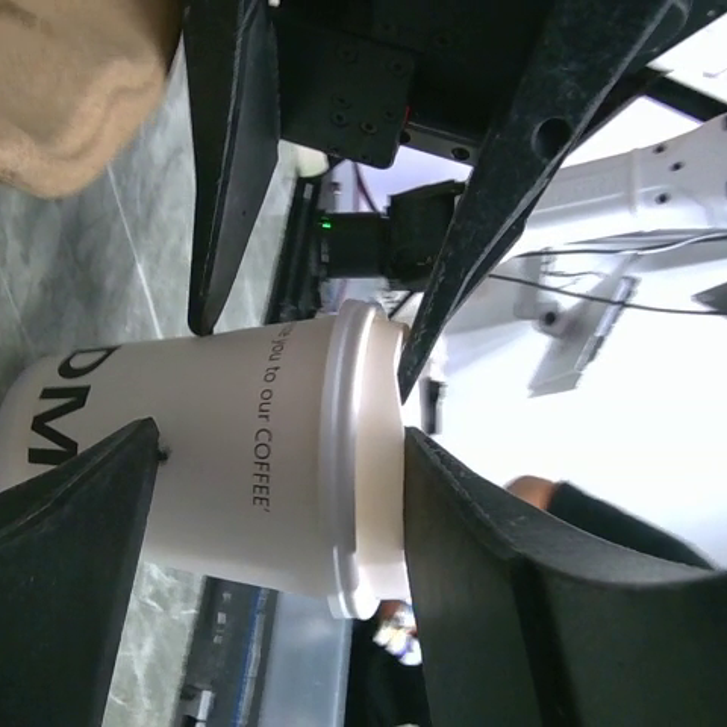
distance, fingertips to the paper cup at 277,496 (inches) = 0.6
